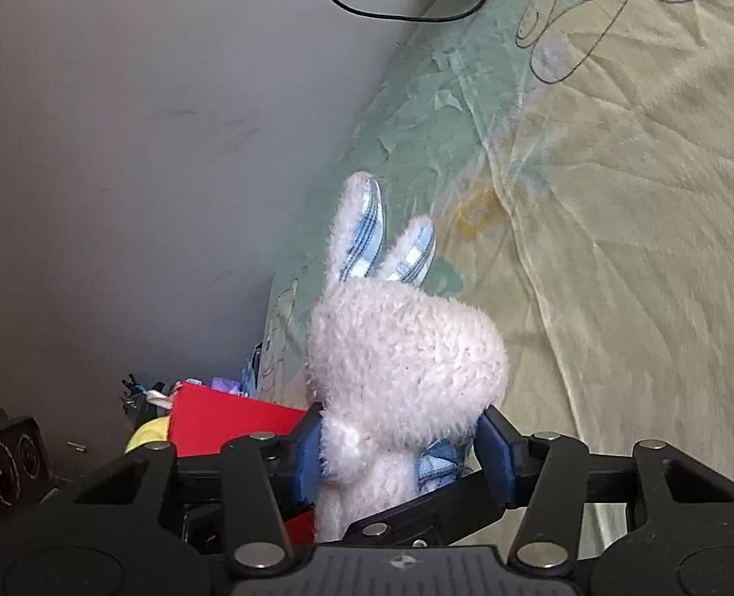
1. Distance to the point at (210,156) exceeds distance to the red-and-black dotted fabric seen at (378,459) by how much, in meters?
I can't find the red-and-black dotted fabric in this picture.
2. Point to a bunny, then give the depth in meters.
(406,362), 0.114m
3. What's the range from the camera to the point at (186,247), in meters?
approximately 0.773m
4. Estimate depth: the point at (226,249). Answer in meters.
approximately 0.780m
